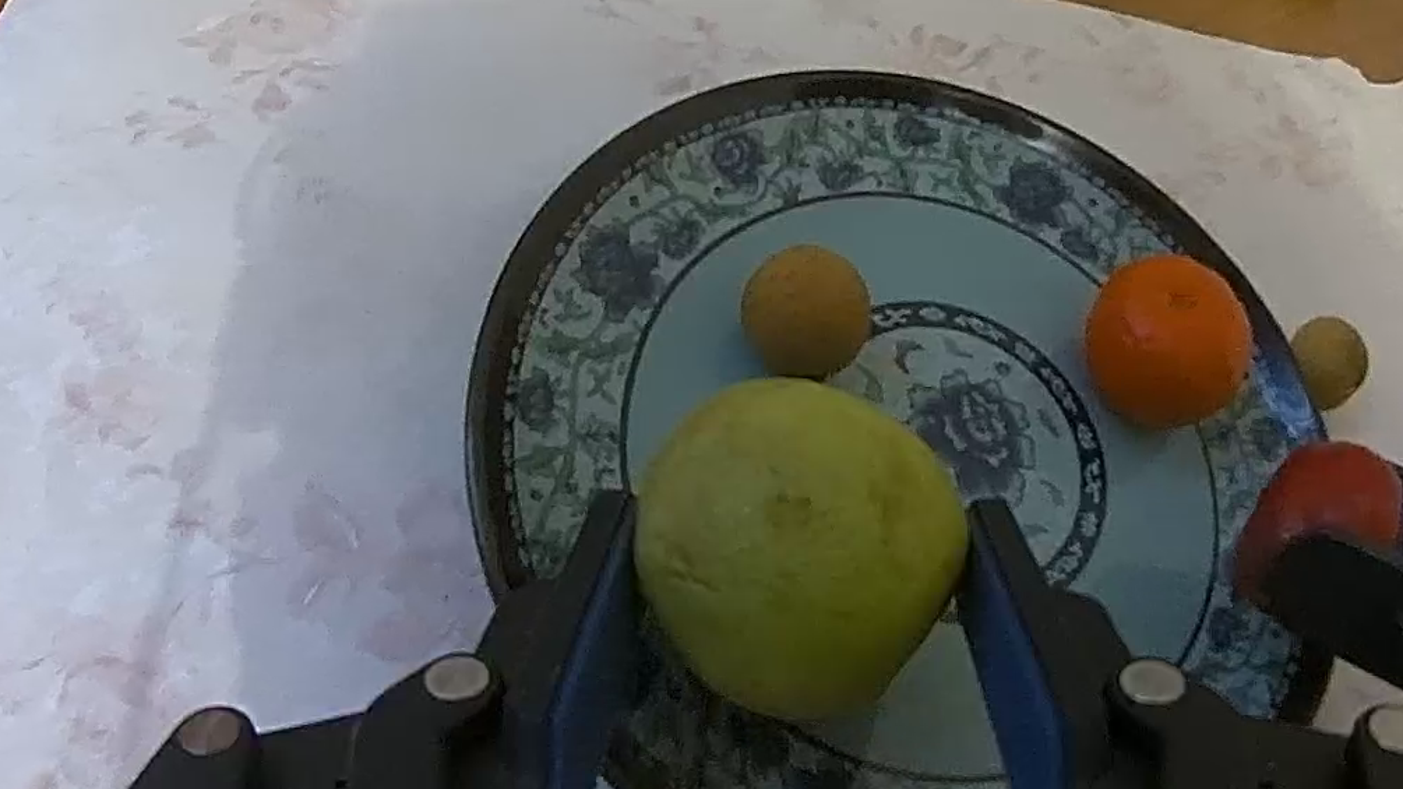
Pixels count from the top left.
Regardless of apparent size in the photo, which is smaller, the large yellow-green round fruit at 803,535 or the small brown fruit at 803,307?
[A] the large yellow-green round fruit [B] the small brown fruit
B
To reach the large yellow-green round fruit at 803,535, which way would the orange at 1167,327 need to slide across the image, right or left?
[A] left [B] right
A
what's the camera-frame offset from the small brown fruit at 803,307 to the patterned plate at 982,226 (left/right, up/down, forward/back)?
[A] right by 0.041 m, up by 0.018 m, forward by 0.044 m [B] left by 0.041 m, up by 0.018 m, forward by 0.044 m
A
Quick one: is the orange at 1167,327 farther from the lens than the large yellow-green round fruit at 803,535, or closer?
[A] closer [B] farther
B
